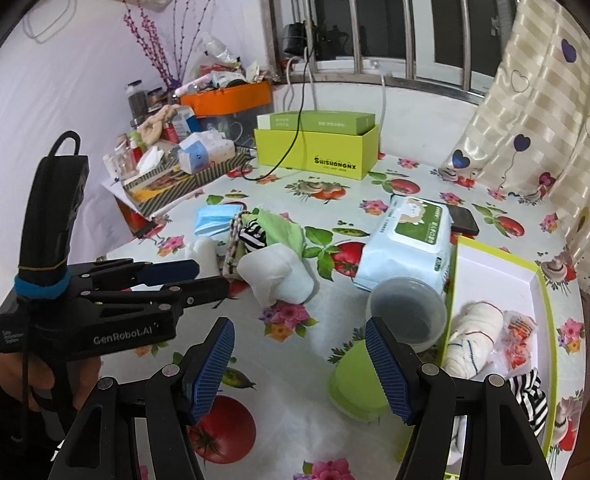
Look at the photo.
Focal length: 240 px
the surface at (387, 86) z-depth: 48.5 cm.
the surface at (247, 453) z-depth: 14.0 cm.
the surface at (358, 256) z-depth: 31.0 cm.
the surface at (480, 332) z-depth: 15.2 cm.
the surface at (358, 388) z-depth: 13.1 cm.
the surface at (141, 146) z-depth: 70.7 cm.
